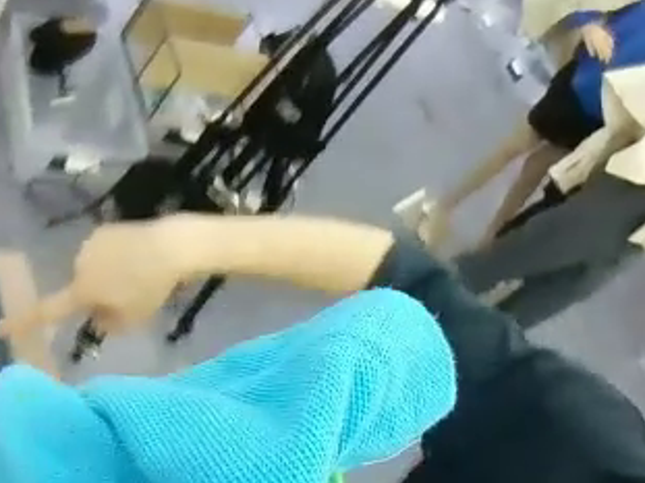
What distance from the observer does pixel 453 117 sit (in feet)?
12.466

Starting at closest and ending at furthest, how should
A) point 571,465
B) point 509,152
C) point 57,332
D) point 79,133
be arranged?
1. point 571,465
2. point 57,332
3. point 79,133
4. point 509,152

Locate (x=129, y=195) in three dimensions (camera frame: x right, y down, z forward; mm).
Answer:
(-567, -141, 2182)

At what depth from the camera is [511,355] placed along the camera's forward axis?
25.82 inches

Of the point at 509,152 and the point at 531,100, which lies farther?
the point at 531,100

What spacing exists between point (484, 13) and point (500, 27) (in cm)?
14.6

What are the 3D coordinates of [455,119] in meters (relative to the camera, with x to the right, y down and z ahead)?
(0.673, -0.632, 3.798)

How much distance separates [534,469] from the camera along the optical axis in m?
0.611

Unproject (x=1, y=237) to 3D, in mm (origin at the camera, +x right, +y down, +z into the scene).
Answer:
(-843, -26, 1869)

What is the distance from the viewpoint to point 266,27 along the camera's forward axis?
3.240 meters

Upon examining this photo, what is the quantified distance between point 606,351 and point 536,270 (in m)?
1.426

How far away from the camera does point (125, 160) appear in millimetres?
2097

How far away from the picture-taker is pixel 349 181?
292.9 cm

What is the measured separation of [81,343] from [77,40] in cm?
93.4

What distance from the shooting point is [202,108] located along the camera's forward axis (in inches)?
96.04

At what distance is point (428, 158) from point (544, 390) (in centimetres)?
283.4

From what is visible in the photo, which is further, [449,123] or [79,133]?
[449,123]

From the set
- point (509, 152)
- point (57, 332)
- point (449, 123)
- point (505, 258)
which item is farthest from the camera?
point (449, 123)

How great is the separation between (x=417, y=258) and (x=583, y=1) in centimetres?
202.1

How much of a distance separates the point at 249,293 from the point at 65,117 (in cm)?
79.0

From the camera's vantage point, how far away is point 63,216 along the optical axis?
203.2 cm

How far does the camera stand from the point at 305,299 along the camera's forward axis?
2.424m

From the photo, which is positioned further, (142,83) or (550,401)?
(142,83)
